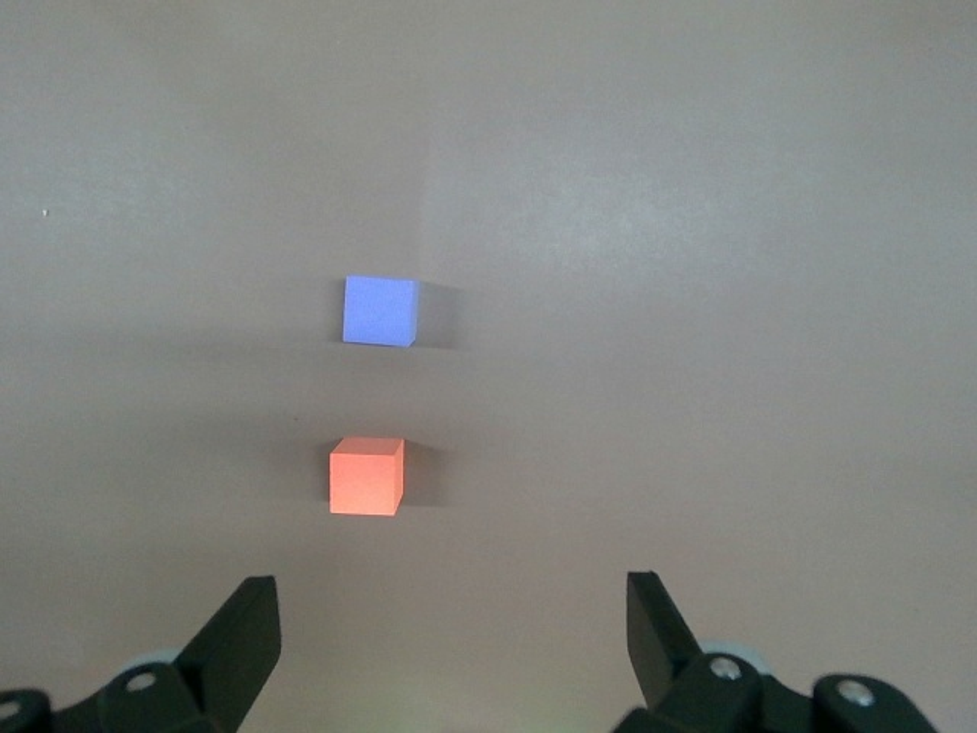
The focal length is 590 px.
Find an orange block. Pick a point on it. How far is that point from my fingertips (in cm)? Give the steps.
Where the fingertips would meet: at (453, 584), depth ≈ 16.4 cm
Orange block: at (367, 475), depth ≈ 56.0 cm
Ahead = object depth - fingertip depth = 56.0 - 16.4 = 39.6 cm
Right of the fingertips ≈ -10.8 cm
Down from the fingertips ≈ 4.1 cm
Distance = sqrt(ahead^2 + right^2 + down^2) = sqrt(39.6^2 + (-10.8)^2 + 4.1^2) = 41.3 cm
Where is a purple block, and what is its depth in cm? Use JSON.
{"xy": [380, 310], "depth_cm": 52.8}
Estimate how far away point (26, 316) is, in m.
0.59
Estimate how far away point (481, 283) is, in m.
0.58
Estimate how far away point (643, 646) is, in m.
0.14
